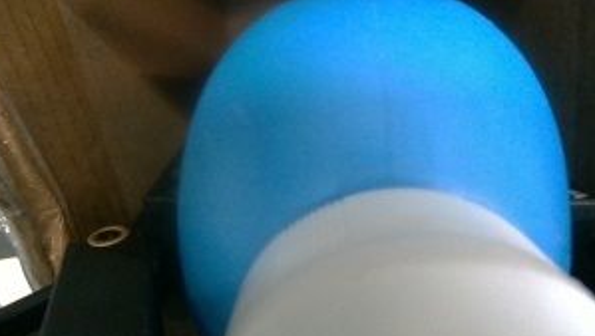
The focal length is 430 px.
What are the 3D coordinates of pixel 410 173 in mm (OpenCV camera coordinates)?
(18, 1, 70)

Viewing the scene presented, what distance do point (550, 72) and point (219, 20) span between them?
14.2cm

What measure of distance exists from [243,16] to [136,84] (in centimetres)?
11.2

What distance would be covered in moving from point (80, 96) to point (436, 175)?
64mm

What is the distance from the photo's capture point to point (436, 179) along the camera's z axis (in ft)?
0.230

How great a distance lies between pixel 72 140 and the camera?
0.242ft

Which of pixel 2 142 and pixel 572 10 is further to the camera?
pixel 572 10

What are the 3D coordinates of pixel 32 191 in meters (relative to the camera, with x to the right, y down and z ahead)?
(-0.039, 0.003, 0.064)

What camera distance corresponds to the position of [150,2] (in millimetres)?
113

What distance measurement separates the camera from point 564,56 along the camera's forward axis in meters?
0.076

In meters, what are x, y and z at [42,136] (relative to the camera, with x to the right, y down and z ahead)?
(-0.039, -0.005, 0.066)

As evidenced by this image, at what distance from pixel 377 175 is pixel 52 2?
6.2 centimetres

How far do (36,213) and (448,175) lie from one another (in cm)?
6.3

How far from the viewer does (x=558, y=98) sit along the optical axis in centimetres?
7.9

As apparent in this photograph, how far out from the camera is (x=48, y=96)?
6.9 centimetres

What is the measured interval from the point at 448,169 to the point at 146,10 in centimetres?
8.5

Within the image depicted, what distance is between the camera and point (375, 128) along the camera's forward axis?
70 millimetres

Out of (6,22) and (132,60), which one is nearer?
(6,22)

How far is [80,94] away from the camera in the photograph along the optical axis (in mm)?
77

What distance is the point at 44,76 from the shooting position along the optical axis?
0.224ft
